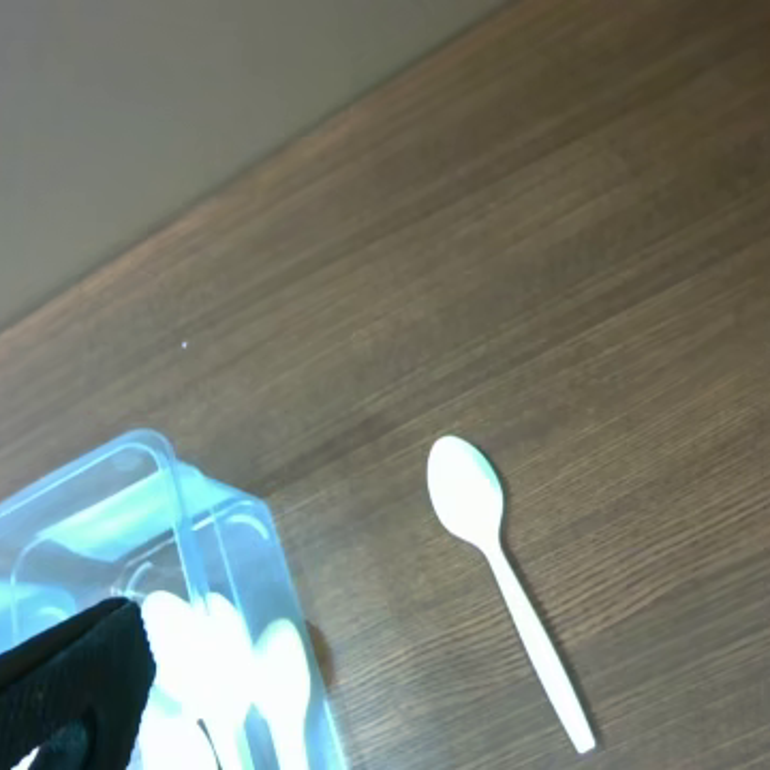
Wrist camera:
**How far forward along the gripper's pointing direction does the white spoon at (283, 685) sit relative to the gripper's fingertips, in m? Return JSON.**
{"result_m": 0.183}

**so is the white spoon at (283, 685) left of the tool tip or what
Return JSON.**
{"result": true}

